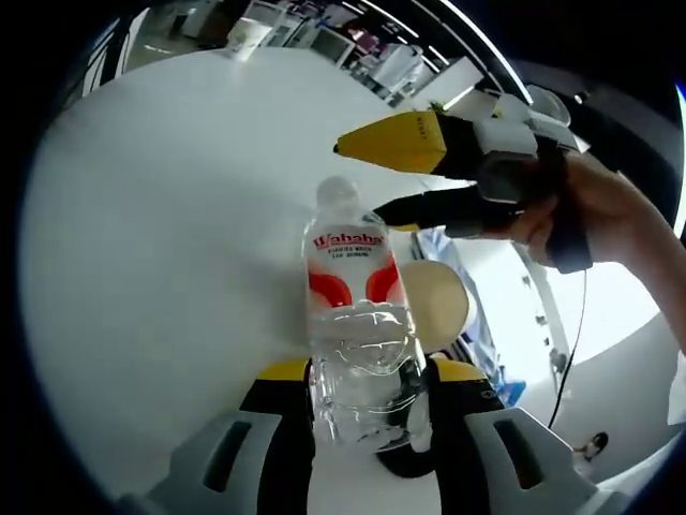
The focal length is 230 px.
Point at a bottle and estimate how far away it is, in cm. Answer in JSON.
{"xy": [368, 358], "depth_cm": 9.5}
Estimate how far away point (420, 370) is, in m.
0.10
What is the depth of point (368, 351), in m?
0.10
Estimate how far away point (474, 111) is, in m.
4.01
